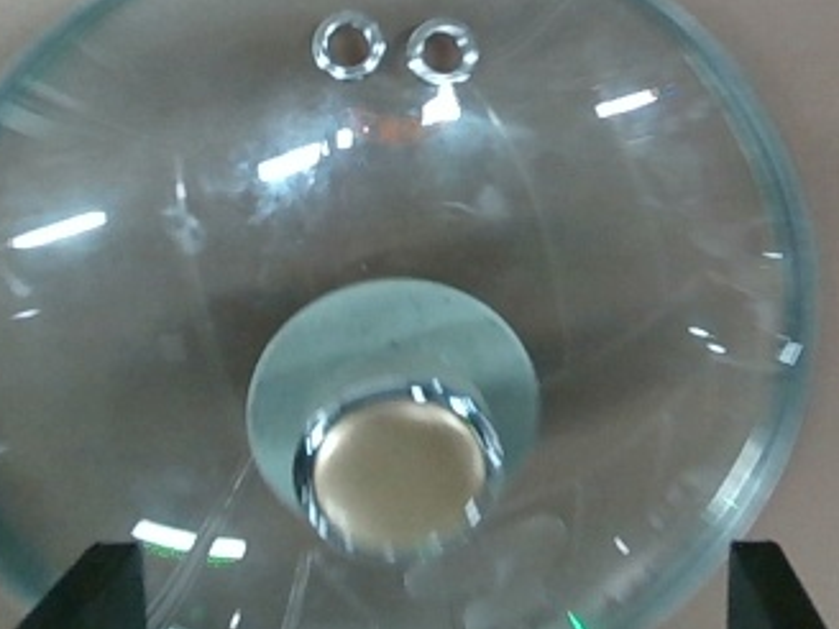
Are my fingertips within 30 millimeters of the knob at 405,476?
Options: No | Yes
No
